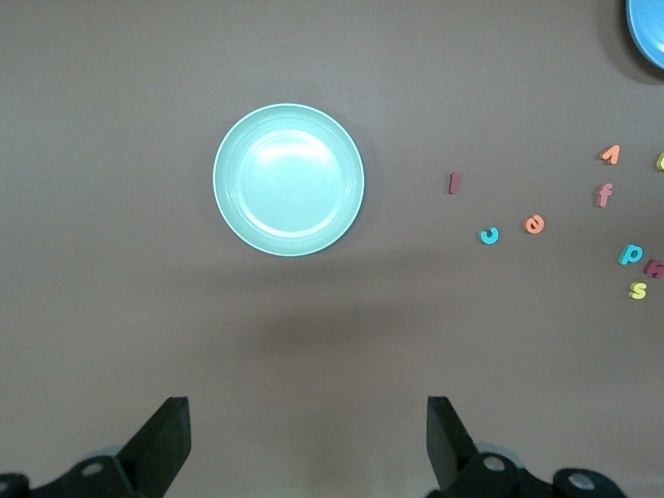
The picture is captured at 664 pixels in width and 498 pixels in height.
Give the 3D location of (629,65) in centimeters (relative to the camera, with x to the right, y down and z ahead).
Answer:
(39.6, -25.3, 53.8)

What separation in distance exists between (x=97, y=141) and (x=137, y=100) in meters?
0.078

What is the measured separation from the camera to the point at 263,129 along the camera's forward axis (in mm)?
528

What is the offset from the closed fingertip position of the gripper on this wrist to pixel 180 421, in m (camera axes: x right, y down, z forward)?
(-0.045, -0.003, -0.023)

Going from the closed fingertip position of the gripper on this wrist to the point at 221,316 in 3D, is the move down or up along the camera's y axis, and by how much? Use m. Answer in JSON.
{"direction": "down", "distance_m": 0.030}

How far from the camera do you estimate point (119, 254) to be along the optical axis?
0.560m

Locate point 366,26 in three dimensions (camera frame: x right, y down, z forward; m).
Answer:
(0.041, -0.294, 0.517)

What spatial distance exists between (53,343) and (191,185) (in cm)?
31.3

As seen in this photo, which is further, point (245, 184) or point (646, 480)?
point (646, 480)

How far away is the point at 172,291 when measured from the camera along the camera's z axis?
0.572m

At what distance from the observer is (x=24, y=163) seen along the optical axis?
0.533 metres

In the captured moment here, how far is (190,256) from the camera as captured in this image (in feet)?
1.850

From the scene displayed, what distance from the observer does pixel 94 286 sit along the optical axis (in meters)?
0.567

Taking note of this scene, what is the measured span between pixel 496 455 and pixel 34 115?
2.122 feet

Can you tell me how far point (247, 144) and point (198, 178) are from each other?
0.271 ft

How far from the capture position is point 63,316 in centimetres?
57.3

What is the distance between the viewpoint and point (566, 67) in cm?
53.5

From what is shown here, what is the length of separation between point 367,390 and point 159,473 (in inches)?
20.34

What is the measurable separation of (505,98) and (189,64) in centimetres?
42.2

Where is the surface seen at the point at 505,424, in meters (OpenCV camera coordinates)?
(0.269, 0.271, 0.631)

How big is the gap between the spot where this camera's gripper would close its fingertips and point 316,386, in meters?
0.464

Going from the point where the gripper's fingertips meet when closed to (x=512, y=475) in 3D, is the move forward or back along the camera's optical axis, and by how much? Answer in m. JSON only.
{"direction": "back", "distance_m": 0.064}

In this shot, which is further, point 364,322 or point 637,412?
point 637,412

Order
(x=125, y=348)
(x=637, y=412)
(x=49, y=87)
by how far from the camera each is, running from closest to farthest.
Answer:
1. (x=49, y=87)
2. (x=125, y=348)
3. (x=637, y=412)

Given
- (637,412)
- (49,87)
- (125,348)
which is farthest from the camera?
(637,412)

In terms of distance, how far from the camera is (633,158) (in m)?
0.561

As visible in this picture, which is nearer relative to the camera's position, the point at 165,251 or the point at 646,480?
the point at 165,251
